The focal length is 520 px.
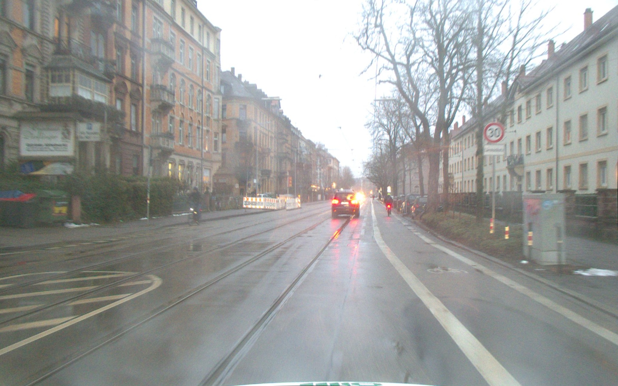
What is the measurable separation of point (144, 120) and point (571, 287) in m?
38.5

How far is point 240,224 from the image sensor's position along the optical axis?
50.4m

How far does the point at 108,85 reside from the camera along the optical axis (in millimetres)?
32699

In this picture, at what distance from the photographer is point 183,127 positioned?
5158cm

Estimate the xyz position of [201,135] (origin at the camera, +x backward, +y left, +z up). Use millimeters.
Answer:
(-56692, 12253, 5674)

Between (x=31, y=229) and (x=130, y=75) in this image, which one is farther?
(x=130, y=75)

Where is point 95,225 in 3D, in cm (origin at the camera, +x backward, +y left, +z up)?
(-2257, 950, -149)

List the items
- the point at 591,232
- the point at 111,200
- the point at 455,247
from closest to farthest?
1. the point at 455,247
2. the point at 591,232
3. the point at 111,200

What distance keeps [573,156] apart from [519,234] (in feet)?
79.6

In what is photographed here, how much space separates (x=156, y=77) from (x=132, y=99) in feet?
17.0

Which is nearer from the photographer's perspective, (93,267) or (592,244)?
(93,267)

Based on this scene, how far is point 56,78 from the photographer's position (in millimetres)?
30025

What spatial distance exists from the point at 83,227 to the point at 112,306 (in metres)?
16.0

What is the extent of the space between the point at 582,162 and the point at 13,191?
106 feet

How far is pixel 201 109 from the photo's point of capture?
185 ft

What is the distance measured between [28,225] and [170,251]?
9.43 meters

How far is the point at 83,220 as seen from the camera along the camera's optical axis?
73.7 feet

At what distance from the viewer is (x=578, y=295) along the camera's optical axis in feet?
26.7

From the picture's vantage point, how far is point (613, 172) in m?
29.4

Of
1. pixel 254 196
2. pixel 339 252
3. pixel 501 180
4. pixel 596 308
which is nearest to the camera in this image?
pixel 596 308

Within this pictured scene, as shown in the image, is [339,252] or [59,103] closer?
[339,252]

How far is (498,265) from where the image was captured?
37.6 ft

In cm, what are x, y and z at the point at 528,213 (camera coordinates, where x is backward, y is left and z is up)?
(-1276, -526, -54)
